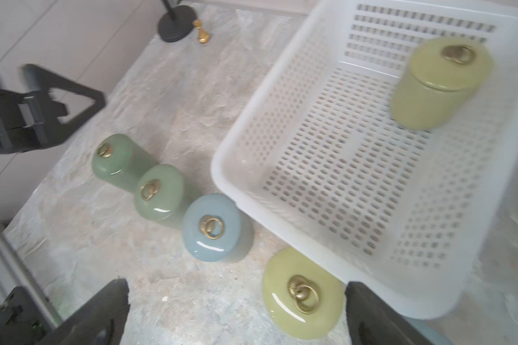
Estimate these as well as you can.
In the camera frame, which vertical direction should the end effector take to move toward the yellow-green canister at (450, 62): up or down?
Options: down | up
up
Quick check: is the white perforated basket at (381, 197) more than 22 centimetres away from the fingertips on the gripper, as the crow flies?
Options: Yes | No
Yes
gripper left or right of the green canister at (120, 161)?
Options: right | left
right
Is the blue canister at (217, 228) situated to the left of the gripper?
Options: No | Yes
Yes
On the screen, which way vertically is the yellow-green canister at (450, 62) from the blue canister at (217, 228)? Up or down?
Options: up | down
up
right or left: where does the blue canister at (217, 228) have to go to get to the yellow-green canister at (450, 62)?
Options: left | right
right
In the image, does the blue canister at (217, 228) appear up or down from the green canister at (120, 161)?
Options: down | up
down
